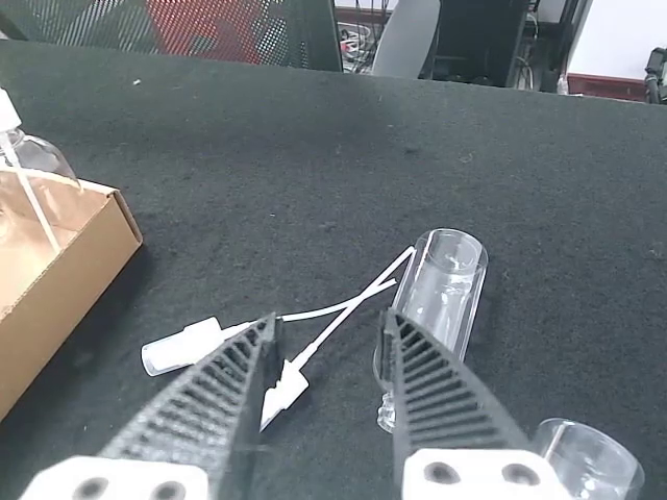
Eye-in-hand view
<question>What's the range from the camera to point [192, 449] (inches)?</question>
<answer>3.2 inches</answer>
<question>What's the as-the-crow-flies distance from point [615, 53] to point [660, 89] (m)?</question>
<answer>0.246 metres</answer>
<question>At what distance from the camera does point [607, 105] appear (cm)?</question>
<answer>39.0 centimetres</answer>
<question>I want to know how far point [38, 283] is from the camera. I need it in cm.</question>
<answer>27.3 centimetres</answer>
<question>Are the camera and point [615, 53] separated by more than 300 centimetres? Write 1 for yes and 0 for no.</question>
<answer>0</answer>
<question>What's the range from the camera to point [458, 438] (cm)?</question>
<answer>8.8 centimetres</answer>
